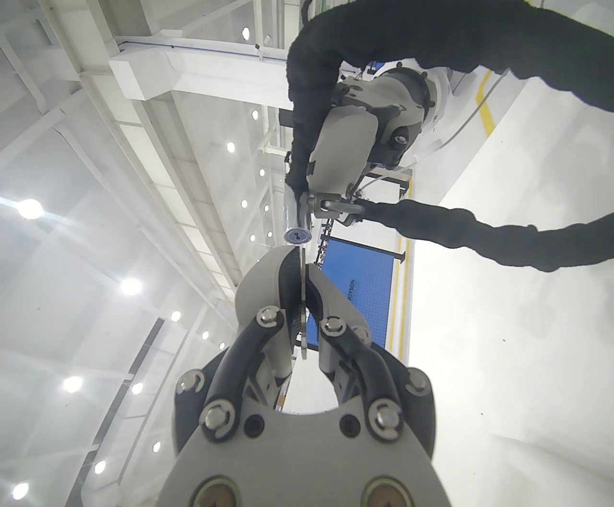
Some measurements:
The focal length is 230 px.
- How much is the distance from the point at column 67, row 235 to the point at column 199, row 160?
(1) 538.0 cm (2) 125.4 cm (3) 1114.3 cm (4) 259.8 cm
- (4)
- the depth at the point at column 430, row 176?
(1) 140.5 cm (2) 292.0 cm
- (2)
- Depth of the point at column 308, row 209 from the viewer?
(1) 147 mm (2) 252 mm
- (1)
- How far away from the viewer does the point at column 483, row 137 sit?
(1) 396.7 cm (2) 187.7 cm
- (2)
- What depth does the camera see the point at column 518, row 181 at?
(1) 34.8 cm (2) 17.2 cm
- (1)
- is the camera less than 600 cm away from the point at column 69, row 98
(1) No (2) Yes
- (2)
